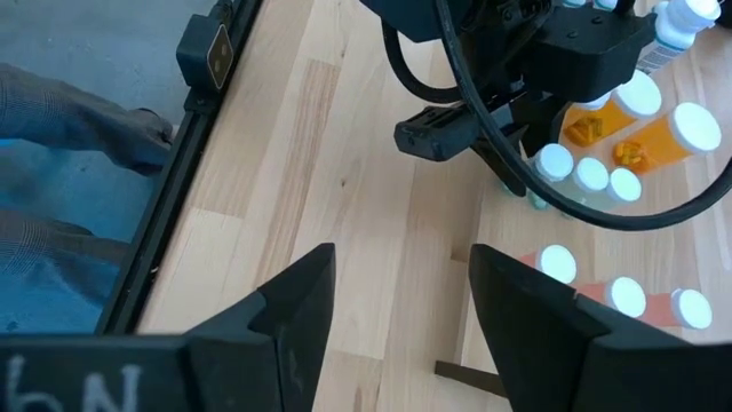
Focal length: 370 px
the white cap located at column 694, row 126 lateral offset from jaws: 267 mm right
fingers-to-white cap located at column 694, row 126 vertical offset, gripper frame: 11 mm up
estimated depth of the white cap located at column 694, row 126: 308 mm
